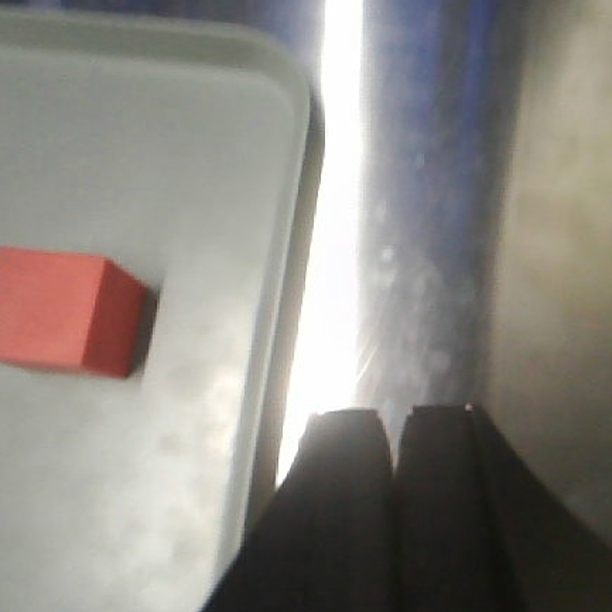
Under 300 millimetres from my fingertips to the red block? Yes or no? yes
